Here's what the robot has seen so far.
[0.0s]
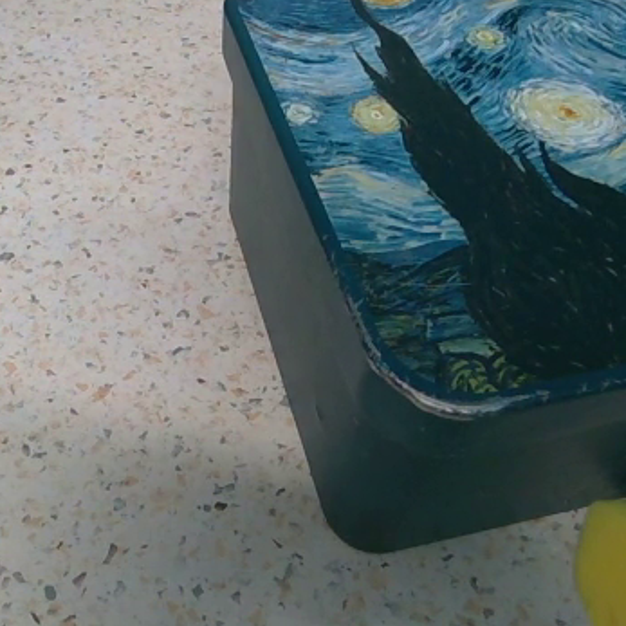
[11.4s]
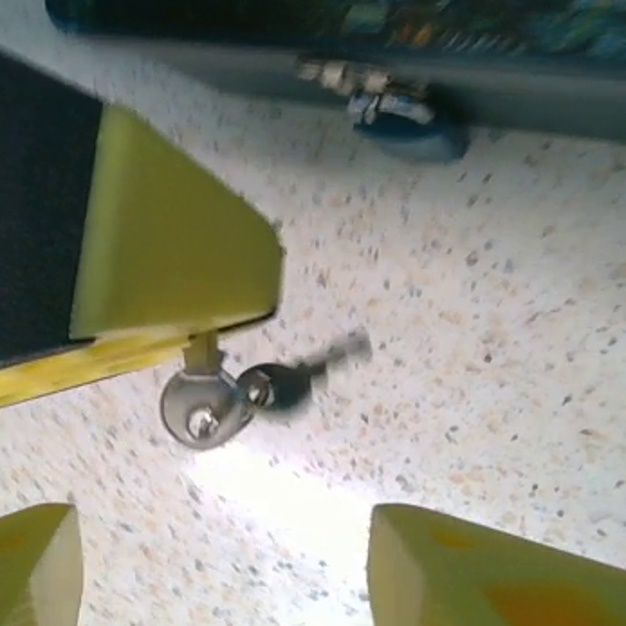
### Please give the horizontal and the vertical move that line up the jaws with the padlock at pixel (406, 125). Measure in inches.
Right by 1.9 inches, then up by 1.1 inches

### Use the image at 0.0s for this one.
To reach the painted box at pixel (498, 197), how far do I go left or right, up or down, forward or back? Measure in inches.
Right by 2.0 inches, then up by 1.1 inches, then forward by 2.3 inches

